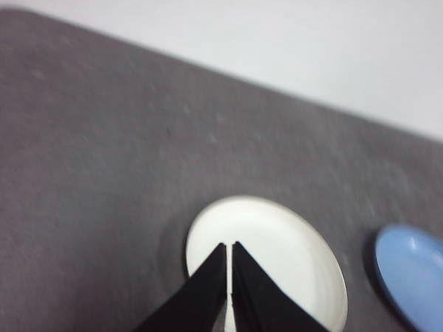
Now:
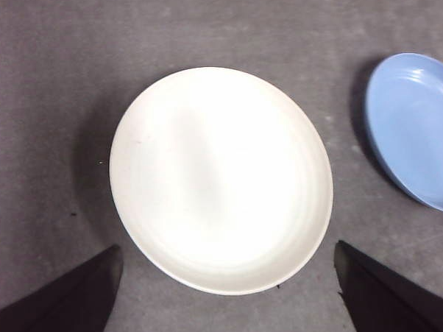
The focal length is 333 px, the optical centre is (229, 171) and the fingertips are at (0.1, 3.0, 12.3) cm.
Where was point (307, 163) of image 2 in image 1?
[328, 284]
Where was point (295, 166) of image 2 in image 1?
[317, 284]
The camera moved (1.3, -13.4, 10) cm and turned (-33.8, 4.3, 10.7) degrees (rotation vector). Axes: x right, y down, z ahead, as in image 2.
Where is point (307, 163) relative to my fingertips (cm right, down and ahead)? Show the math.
In image 1: (328, 284)
Lens distortion: small
Without the rotation = (328, 284) rotated by (33.8, -4.3, -10.7) degrees = (301, 64)
Parallax in y = 64 - 163 = -99 px
Pixels from centre = 64 - 171 = -107 px
Depth = (focal length · move down - pixels from centre · move ahead) / parallax = (333 · (-13.4) - (-107) · 10) / (-99) = (-4462.2 - (-1070)) / (-99) = -3392.2 / (-99) = 34.3 cm
Right of the camera = (x - centre x) · depth / focal length = (307 - 229) · 34.3 / 333 = 8.0 cm
Down from the camera = (y - centre y) · depth / focal length = (163 - 171) · 34.3 / 333 = -0.8 cm
From the fingertips = (right, down, depth) - fingertips = (8.0, -0.8, 34.3) - (0.1, 3.0, 12.3) = (7.9, -3.8, 22.0) cm
Between the fingers? no
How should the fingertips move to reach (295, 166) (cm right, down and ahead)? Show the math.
In image 1: (317, 284)
Lens distortion: small
Without the rotation = (317, 284) rotated by (33.8, -4.3, -10.7) degrees = (290, 66)
Parallax in y = 66 - 166 = -100 px
Pixels from centre = 66 - 171 = -105 px
Depth = (focal length · move down - pixels from centre · move ahead) / parallax = (333 · (-13.4) - (-105) · 10) / (-100) = (-4462.2 - (-1050)) / (-100) = -3412.2 / (-100) = 34.1 cm
Right of the camera = (x - centre x) · depth / focal length = (295 - 229) · 34.1 / 333 = 6.8 cm
Down from the camera = (y - centre y) · depth / focal length = (166 - 171) · 34.1 / 333 = -0.5 cm
From the fingertips = (right, down, depth) - fingertips = (6.8, -0.5, 34.1) - (0.1, 3.0, 12.3) = (6.7, -3.5, 21.8) cm
Between the fingers? no
